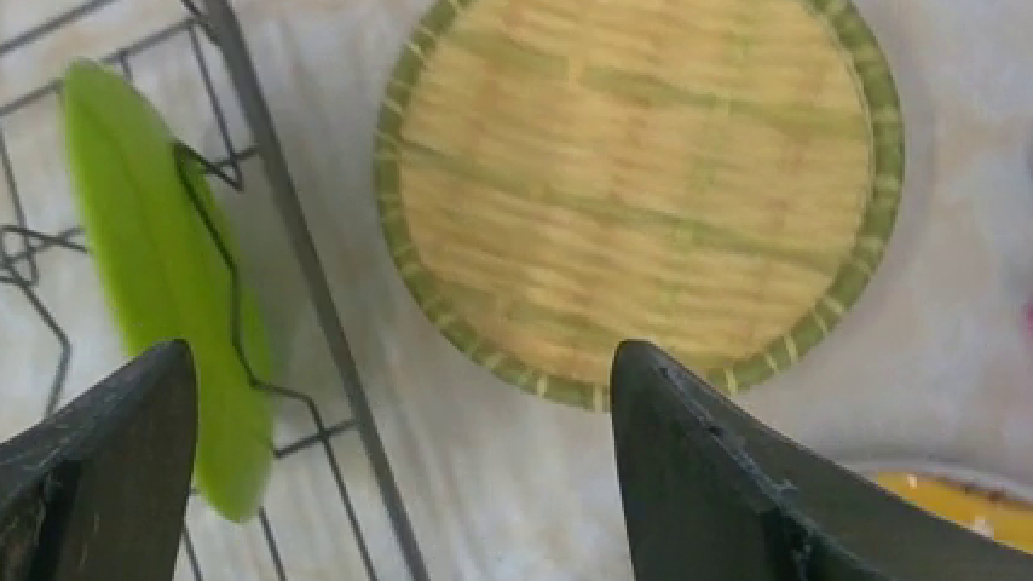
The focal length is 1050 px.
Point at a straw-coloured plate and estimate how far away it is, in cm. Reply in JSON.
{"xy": [642, 124], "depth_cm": 37.5}
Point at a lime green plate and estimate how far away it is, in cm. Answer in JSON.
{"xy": [165, 272], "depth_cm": 27.6}
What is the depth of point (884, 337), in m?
0.350
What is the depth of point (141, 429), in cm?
11.5
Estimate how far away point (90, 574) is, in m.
0.098
